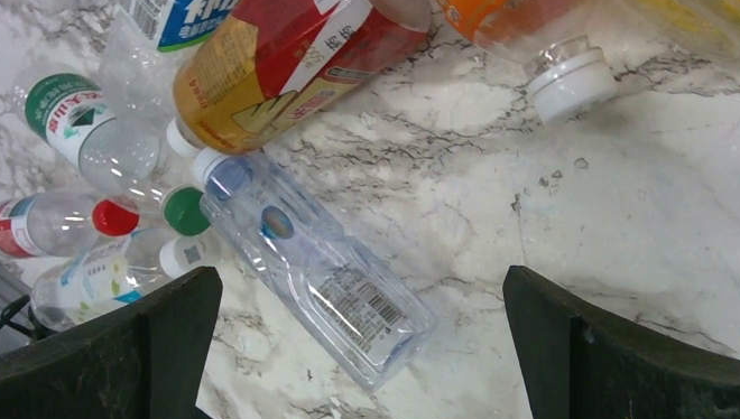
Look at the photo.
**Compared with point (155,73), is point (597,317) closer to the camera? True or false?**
True

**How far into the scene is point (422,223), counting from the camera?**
27.3 cm

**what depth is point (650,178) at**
20.5 cm

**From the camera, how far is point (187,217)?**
33.1 cm

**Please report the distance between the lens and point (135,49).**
29.8 cm

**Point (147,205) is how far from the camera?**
41.5 cm

